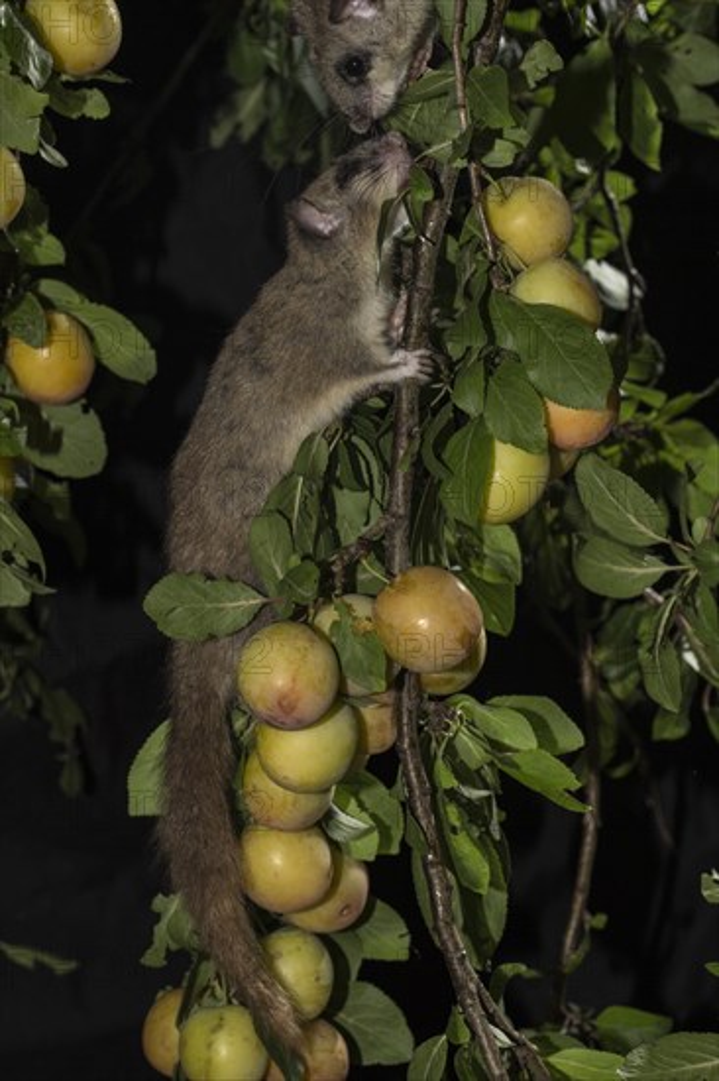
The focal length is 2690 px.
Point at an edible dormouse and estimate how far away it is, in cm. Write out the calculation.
Location: (230, 488)
Edge pixels: (262, 1030), (340, 158)
Span in the image = √((340 − 262)² + (1030 − 158)²) = 875 px
Real span ≈ 29.8 cm
Distance = focal length × real span ÷ span in the image = 2690 × 29.8 ÷ 875 = 91.6 cm
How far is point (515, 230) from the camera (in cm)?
78.6
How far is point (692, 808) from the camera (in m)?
1.289
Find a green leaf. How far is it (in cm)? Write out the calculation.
Location: (554, 350)
Edge pixels: (492, 295), (606, 398)
Span in the image = √((606 − 492)² + (398 − 295)²) = 154 px
Real span ≈ 4.2 cm
Distance = focal length × real span ÷ span in the image = 2690 × 4.2 ÷ 154 = 73.4 cm
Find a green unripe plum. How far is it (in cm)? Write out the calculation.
Location: (287, 675)
Edge pixels: (274, 624), (301, 726)
Span in the image = √((301 − 274)² + (726 − 624)²) = 106 px
Real span ≈ 3.0 cm
Distance = focal length × real span ÷ span in the image = 2690 × 3.0 ÷ 106 = 76.1 cm
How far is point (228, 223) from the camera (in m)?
1.199
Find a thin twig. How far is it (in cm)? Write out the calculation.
Location: (588, 828)
Edge pixels: (564, 1009), (588, 635)
Span in the image = √((588 − 564)² + (1009 − 635)²) = 375 px
Real span ≈ 13.5 cm
Distance = focal length × real span ÷ span in the image = 2690 × 13.5 ÷ 375 = 96.8 cm
